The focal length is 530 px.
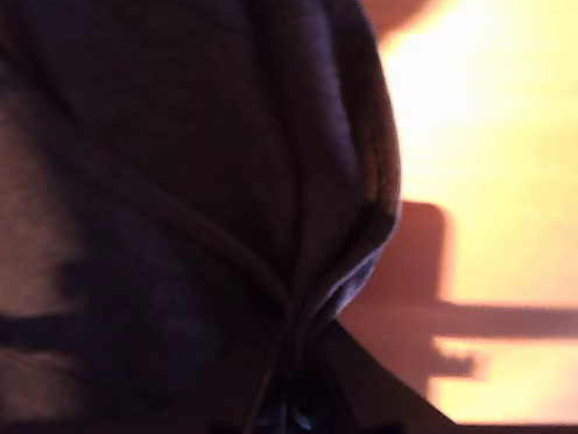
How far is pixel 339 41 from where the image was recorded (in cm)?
11.2

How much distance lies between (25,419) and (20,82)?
0.09 metres

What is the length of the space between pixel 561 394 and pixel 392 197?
7.2 cm

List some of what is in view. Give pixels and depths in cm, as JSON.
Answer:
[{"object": "underwear", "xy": [139, 154], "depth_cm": 12.3}]

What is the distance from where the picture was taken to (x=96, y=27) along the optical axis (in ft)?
0.37

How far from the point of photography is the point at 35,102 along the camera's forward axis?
0.12 m

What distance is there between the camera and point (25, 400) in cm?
14.4

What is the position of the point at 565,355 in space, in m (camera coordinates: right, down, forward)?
(0.070, 0.035, 0.136)

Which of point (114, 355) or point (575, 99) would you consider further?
point (114, 355)

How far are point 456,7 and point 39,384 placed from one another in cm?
13.8

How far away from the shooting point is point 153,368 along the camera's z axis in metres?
0.14

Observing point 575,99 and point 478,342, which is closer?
point 575,99

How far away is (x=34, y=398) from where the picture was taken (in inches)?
5.66

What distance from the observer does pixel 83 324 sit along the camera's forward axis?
5.40 inches

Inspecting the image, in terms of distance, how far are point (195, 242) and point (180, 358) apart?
3.2cm

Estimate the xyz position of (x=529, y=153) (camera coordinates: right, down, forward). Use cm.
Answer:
(5.3, -1.4, 11.8)

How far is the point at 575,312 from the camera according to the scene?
0.13 m
